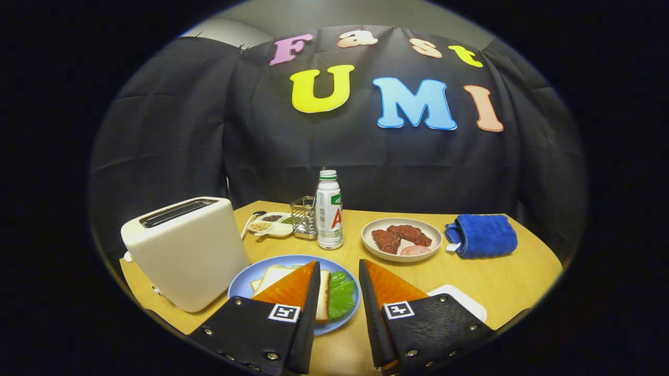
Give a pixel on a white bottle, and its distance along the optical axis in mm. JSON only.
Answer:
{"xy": [329, 211], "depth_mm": 377}

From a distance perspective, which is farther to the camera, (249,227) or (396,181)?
(396,181)

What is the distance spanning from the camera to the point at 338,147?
0.671 m

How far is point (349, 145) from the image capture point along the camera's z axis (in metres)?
0.662

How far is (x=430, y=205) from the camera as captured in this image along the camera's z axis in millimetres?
655

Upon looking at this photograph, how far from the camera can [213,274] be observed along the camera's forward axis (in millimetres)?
185

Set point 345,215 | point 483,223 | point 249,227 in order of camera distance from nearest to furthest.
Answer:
point 483,223
point 249,227
point 345,215

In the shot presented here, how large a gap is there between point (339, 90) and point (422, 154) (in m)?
0.472

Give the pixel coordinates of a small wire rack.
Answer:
(304, 216)

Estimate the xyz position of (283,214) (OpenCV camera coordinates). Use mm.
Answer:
(-209, 82, 601)

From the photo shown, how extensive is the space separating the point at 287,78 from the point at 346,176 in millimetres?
649

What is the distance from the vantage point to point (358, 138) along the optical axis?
64.9 cm

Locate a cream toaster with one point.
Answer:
(188, 250)

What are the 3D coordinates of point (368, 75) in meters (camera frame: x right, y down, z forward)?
(0.125, -0.602, 0.571)

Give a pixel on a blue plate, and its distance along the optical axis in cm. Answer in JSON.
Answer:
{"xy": [238, 284], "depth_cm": 20.6}

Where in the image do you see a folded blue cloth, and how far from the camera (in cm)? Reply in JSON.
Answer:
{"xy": [483, 235], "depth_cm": 28.4}

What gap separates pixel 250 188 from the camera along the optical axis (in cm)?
81.0

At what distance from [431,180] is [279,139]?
0.689m

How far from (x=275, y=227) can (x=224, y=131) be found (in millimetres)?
753

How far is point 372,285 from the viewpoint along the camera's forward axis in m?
0.096

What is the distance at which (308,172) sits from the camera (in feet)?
2.360

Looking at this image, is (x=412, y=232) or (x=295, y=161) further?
(x=295, y=161)

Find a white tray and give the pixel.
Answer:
(462, 300)
